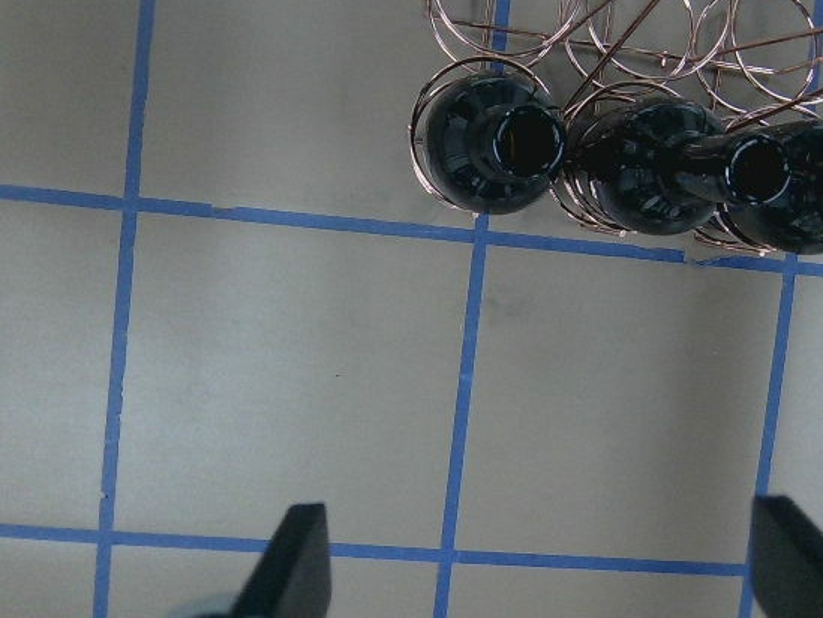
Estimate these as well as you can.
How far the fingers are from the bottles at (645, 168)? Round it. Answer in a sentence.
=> Distance from the claw tips to the bottles at (645, 168) is estimated at 0.21 m.
